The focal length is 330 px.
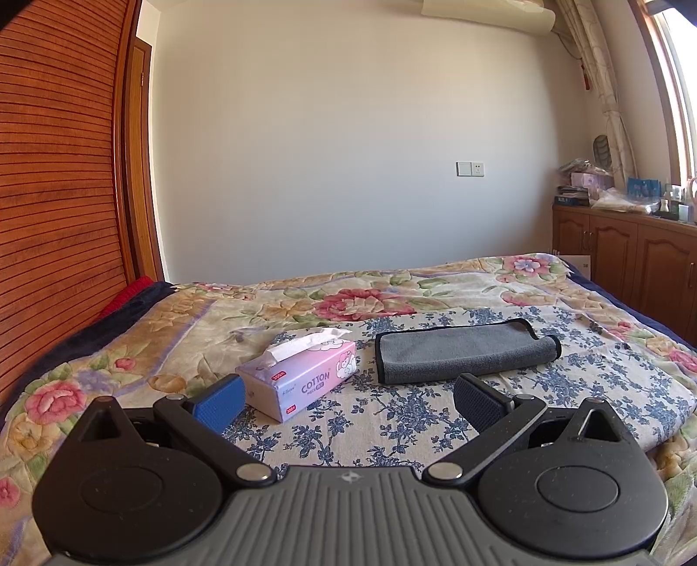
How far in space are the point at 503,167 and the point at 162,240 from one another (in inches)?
84.96

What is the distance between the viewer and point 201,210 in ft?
5.73

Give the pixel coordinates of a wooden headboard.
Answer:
[52, 196]

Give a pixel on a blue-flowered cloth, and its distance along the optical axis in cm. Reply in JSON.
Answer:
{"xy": [392, 418], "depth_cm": 37.2}

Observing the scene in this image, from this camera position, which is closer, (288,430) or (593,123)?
(288,430)

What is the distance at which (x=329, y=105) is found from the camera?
1.57m

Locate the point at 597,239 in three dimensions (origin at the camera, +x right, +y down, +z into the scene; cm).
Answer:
(130.0, -32.9, 132.8)

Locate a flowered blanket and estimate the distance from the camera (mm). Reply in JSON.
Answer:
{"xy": [349, 296], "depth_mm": 936}

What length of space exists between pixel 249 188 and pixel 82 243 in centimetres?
120.2

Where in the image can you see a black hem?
(379, 359)

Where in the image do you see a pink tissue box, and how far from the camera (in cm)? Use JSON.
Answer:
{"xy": [301, 377], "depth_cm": 39.1}

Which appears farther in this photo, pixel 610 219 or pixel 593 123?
pixel 593 123

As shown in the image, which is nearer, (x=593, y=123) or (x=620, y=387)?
(x=620, y=387)

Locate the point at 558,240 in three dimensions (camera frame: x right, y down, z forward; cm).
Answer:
(130.2, -38.1, 172.5)

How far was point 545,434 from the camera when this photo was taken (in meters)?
0.08

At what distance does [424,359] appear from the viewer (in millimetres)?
491

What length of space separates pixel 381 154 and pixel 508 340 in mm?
1449

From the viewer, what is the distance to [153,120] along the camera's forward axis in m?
1.54

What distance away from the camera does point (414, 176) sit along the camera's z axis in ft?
5.58

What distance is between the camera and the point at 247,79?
1496 mm

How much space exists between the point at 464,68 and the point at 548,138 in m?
0.68

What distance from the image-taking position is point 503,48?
140.8 cm
